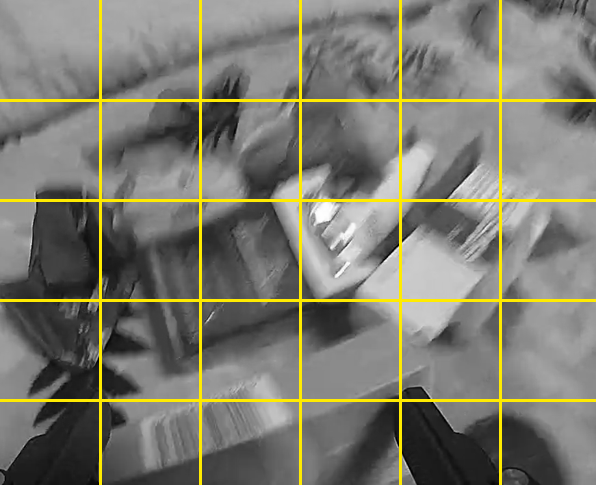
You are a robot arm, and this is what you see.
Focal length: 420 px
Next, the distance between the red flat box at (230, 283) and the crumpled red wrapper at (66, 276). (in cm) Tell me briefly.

Around 7.5 centimeters.

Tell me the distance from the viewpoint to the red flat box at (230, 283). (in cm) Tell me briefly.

Looks like 16.6 centimeters.

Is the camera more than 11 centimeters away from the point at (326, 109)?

Yes

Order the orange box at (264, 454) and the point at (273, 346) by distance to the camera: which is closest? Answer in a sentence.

The orange box at (264, 454) sits closer.

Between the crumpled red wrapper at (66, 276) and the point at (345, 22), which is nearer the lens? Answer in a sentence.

The crumpled red wrapper at (66, 276) is nearer the lens.

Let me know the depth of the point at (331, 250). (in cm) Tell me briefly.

About 17.0 centimeters from the camera.

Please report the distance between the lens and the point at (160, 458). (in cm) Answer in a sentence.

I'd say 9.9 centimeters.

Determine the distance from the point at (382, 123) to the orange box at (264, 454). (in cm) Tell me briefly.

Best guess: 23.4 centimeters.

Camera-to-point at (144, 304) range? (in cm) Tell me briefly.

18.5 centimeters.

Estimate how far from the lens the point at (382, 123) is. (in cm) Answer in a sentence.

I'd say 28.0 centimeters.

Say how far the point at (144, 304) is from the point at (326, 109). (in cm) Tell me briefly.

Roughly 12.0 centimeters.

